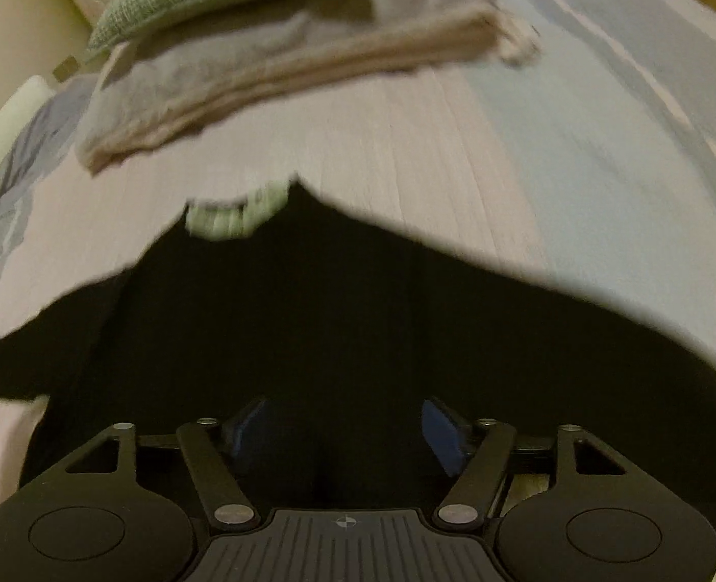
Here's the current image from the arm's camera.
[INFO] camera range to the bedspread located at (601, 138) (centimeters): 31
[INFO] the spot at pixel (127, 258) camera range (centimeters): 40
[INFO] depth at the spot at pixel (571, 316) (centimeters): 24
[INFO] more remote of the spot at pixel (518, 225) and the spot at pixel (557, 394): spot at pixel (518, 225)
[INFO] distance from camera to the spot at pixel (442, 520) (centimeters): 5
[INFO] depth to the spot at pixel (81, 144) (centimeters): 50
[INFO] the spot at pixel (442, 520) to the bedspread located at (601, 138) straight line (centimeters): 40
[INFO] the spot at pixel (114, 238) camera distance (centimeters): 43
